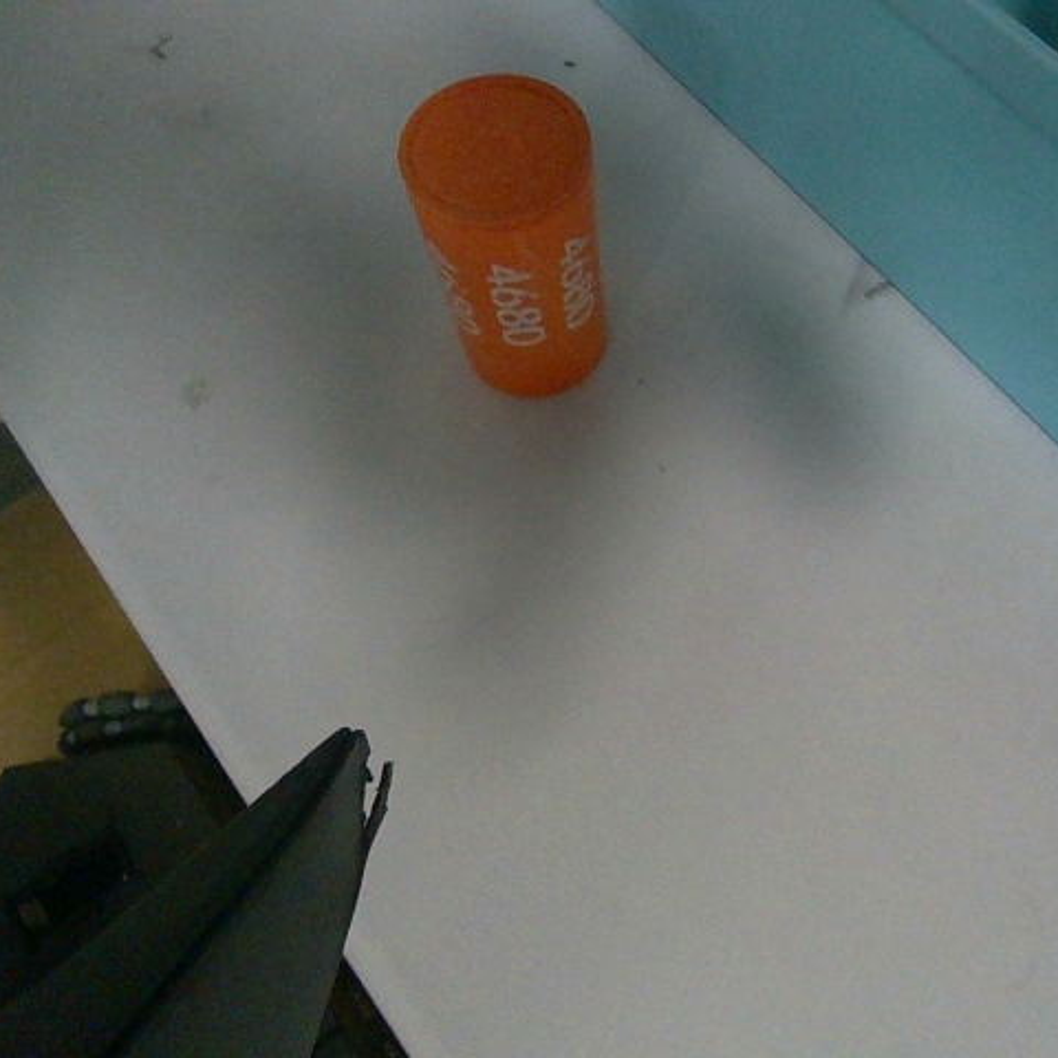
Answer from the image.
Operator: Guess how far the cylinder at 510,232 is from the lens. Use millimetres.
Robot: 201 mm
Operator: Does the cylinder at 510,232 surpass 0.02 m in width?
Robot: yep
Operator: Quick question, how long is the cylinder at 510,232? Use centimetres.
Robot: 8.9 cm
